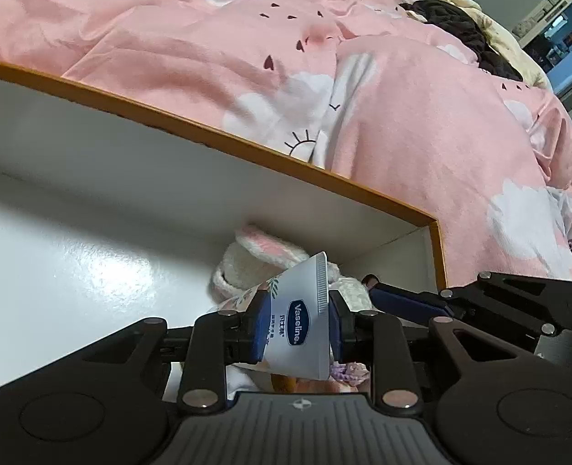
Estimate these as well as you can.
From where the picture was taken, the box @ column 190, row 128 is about 0.140 m away.
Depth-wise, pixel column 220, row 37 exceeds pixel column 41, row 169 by 0.090 m.
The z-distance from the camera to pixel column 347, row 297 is 0.191 m.
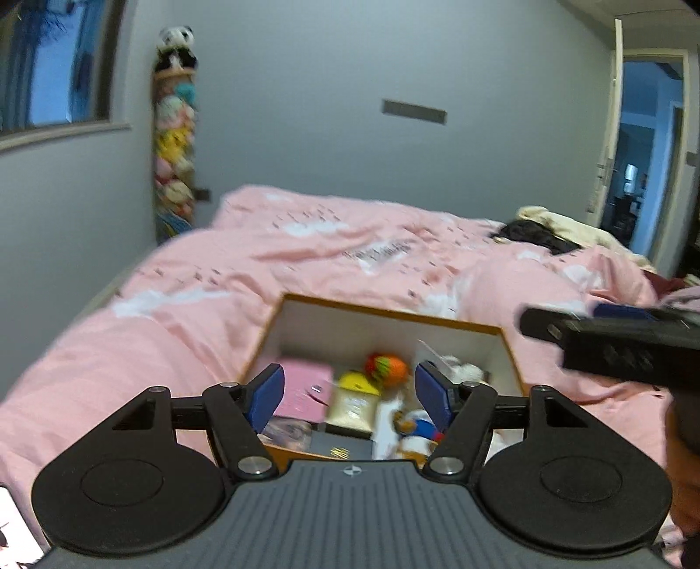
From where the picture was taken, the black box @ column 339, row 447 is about 0.321 m away.
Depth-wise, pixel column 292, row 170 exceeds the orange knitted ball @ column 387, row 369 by 1.529 m.
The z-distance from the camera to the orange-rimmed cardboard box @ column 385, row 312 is 0.408 m.
